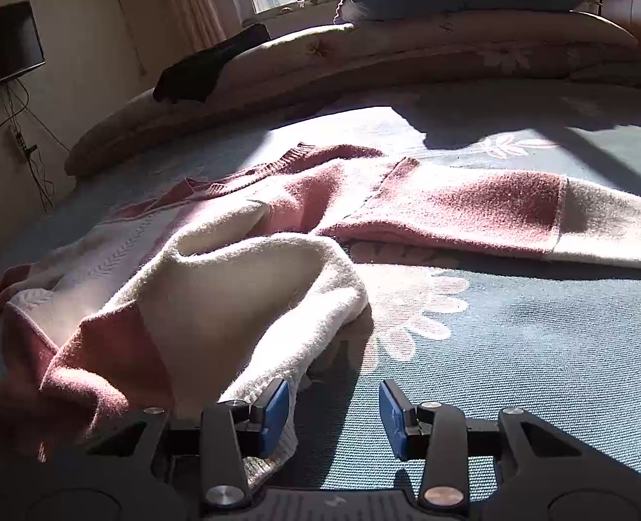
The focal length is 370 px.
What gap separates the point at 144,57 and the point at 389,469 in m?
2.790

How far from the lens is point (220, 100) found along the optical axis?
0.955m

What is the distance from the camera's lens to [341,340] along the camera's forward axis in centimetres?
22.5

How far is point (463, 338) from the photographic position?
19.8cm

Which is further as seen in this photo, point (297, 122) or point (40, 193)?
point (40, 193)

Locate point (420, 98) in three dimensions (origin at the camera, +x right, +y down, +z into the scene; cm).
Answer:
(20.0, -33.7, 69.3)

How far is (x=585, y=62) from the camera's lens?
69.6 centimetres

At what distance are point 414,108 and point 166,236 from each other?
488 millimetres

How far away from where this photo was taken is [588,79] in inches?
27.15

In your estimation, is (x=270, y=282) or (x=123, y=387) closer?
(x=123, y=387)

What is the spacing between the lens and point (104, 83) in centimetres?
181.8

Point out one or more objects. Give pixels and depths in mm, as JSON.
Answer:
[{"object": "blue-grey bed", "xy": [547, 358], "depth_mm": 168}, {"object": "dark garment", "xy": [209, 66], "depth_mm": 901}]

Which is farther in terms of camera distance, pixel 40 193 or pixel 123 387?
pixel 40 193

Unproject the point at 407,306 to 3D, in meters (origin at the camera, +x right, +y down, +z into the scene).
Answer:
(0.056, 0.029, 0.233)

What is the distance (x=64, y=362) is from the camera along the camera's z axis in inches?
7.96

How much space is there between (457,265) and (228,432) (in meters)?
0.219

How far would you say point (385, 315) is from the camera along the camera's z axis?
0.233 m

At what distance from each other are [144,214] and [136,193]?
0.624 ft
